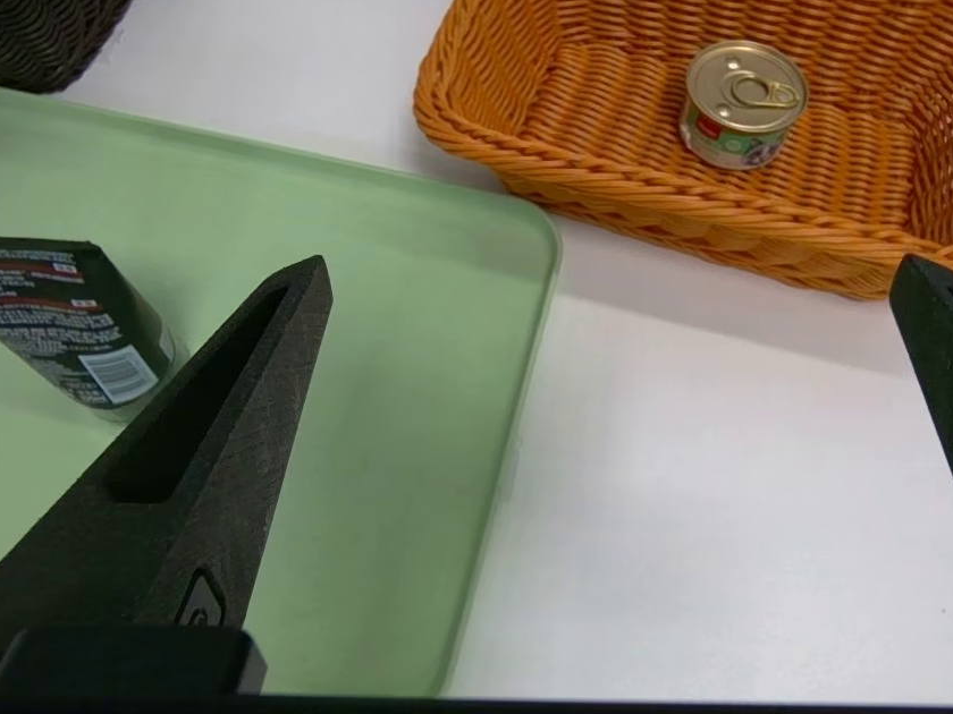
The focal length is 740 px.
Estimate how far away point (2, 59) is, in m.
0.396
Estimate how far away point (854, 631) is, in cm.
31.7
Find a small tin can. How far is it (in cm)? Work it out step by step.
Location: (748, 94)
Edge pixels: (688, 94), (798, 116)
Apparent size = sqrt((798 - 688)^2 + (116 - 94)^2) = 112 px
Physical size: about 6.0 cm
Distance from the camera = focal length * physical size / apparent size = 740 * 6.0 / 112 = 39.6 cm
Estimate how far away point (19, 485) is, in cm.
32.9
